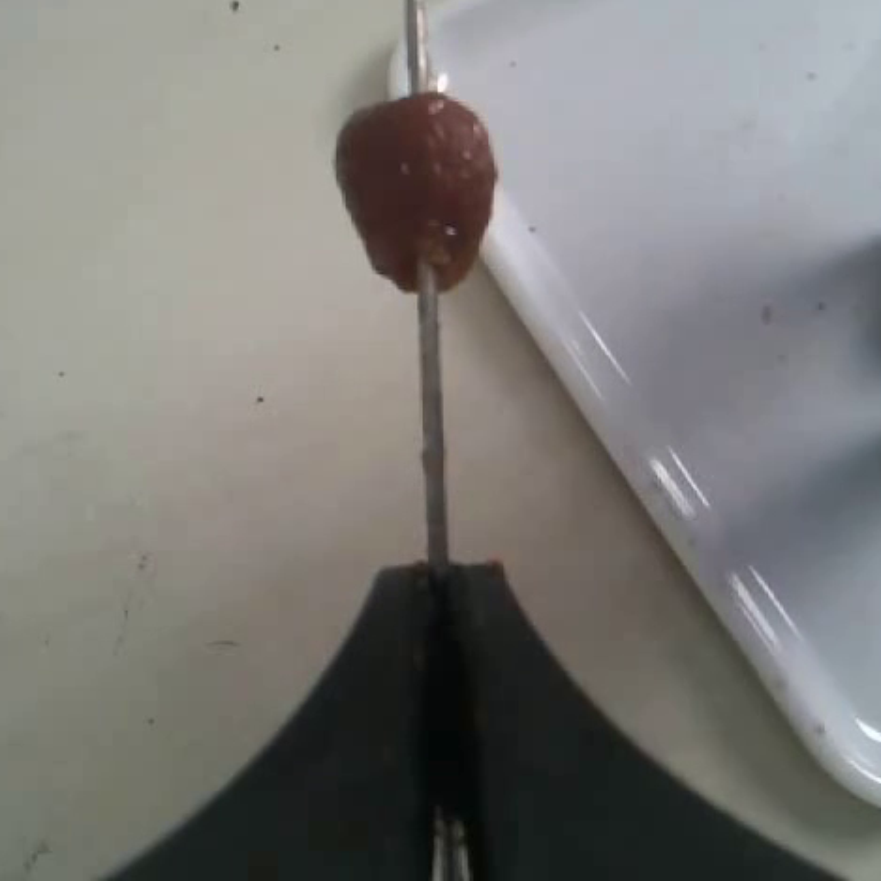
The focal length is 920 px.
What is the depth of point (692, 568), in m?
0.24
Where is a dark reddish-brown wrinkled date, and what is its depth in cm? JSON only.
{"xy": [417, 171], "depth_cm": 10.8}
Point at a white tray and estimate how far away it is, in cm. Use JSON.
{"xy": [710, 250], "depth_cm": 27.3}
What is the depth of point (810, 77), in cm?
29.1
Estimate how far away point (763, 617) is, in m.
0.24
